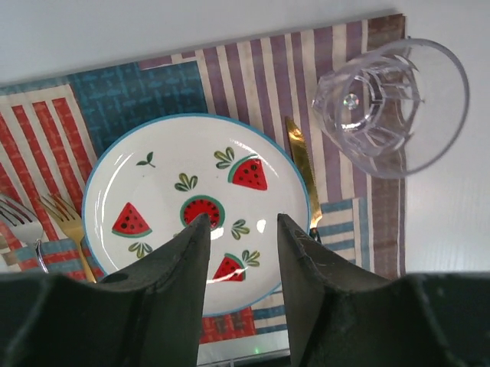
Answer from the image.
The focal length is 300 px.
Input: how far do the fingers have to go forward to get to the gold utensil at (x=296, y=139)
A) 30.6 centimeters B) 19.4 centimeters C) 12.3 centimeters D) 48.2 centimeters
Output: C)
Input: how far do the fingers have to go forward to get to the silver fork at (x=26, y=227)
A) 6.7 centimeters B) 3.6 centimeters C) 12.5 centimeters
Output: A)
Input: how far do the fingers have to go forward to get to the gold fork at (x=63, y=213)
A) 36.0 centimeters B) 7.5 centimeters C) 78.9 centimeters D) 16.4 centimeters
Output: B)
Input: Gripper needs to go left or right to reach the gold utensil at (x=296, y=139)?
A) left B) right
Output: B)
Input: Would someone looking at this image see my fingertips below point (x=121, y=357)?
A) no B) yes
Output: A)
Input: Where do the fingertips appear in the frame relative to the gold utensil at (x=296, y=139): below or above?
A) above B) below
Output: B)
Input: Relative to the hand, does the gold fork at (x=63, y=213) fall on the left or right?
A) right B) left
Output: B)
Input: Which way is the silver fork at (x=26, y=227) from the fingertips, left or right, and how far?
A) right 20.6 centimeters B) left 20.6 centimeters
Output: B)
